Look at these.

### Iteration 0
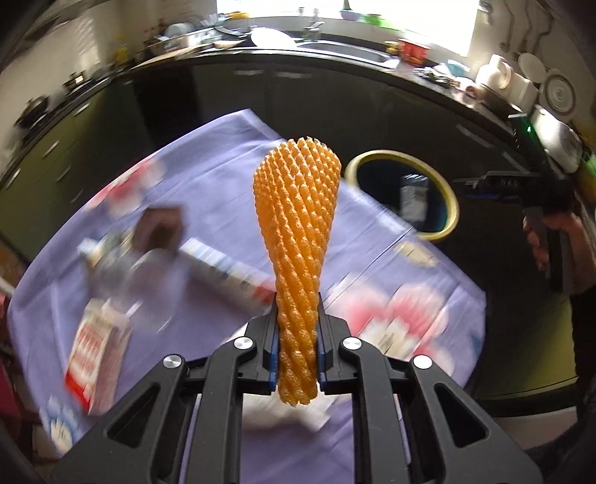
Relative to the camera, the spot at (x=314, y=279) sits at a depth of 0.097m.
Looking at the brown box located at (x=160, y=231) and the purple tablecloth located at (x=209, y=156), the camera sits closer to the brown box.
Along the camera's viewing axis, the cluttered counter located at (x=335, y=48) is 0.751m out.
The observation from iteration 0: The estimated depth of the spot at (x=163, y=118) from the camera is 1.046m.

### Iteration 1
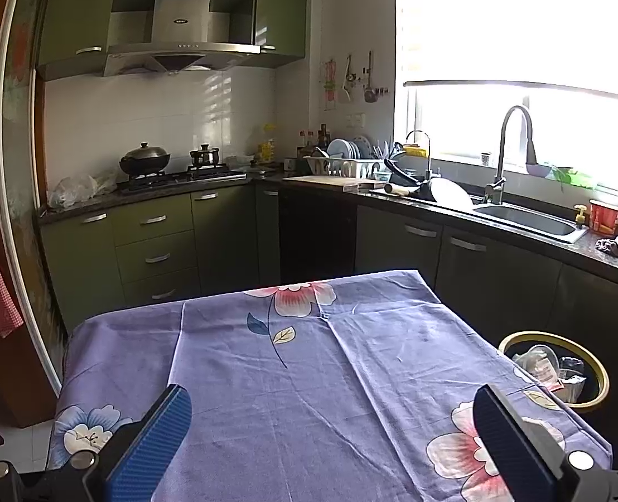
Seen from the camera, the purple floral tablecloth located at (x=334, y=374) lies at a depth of 0.419m.
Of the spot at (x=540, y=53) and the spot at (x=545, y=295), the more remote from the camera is the spot at (x=540, y=53).
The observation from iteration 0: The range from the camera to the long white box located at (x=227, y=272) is 0.207m.
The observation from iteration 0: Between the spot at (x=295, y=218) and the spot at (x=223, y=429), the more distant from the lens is the spot at (x=295, y=218).
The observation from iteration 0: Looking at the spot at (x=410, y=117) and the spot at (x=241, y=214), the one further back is the spot at (x=410, y=117).
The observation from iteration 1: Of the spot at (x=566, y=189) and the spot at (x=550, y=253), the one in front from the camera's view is the spot at (x=550, y=253).
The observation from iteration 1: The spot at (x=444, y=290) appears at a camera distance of 1.069m.
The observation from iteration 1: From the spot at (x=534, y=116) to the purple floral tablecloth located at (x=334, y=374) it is 1.480m.
